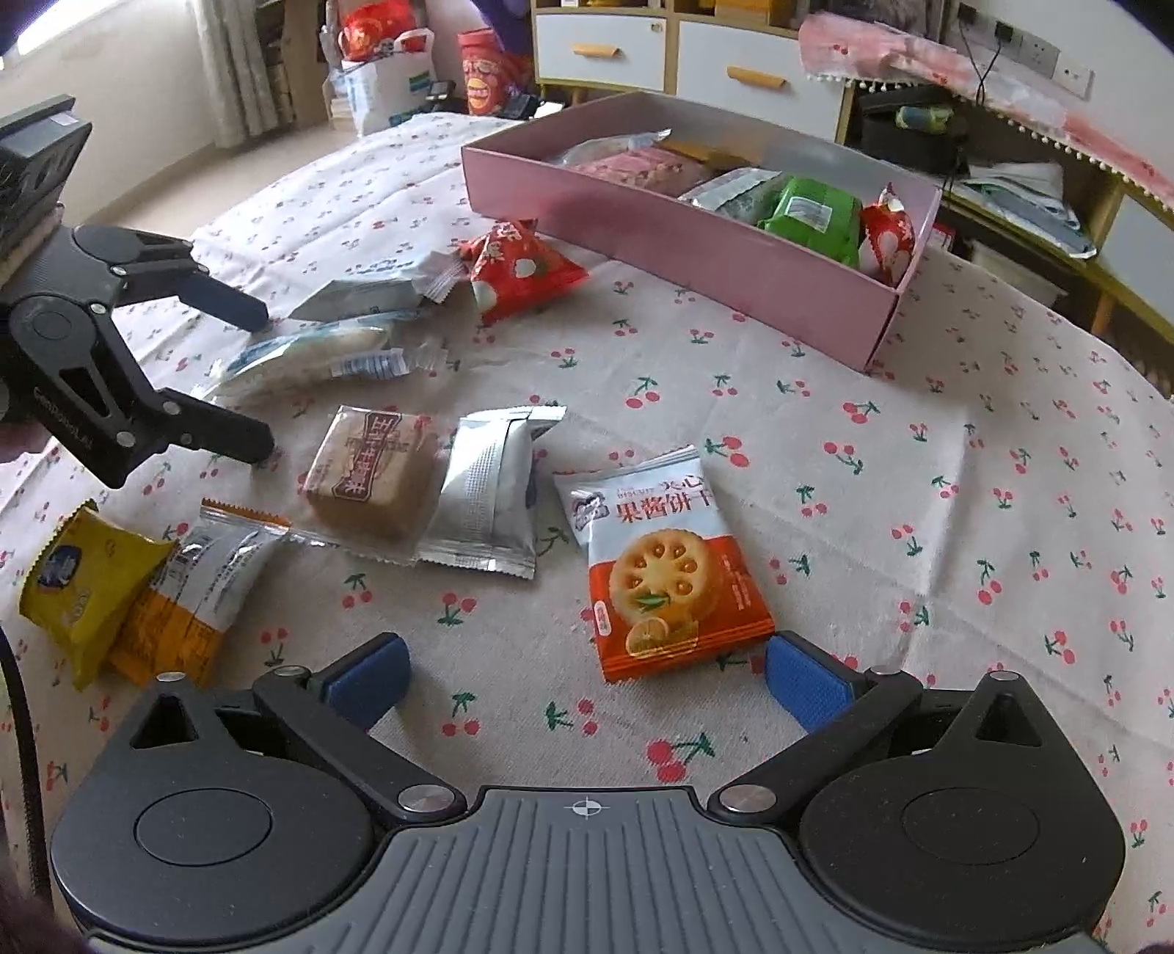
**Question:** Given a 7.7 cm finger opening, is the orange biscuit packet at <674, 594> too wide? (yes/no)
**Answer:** no

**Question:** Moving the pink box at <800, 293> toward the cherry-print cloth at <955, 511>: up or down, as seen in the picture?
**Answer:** down

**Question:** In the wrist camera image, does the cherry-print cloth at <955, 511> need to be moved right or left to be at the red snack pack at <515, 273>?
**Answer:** left

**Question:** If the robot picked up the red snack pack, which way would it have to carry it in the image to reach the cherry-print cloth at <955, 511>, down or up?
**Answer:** down

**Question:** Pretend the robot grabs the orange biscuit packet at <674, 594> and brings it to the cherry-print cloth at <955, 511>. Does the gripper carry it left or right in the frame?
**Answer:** right

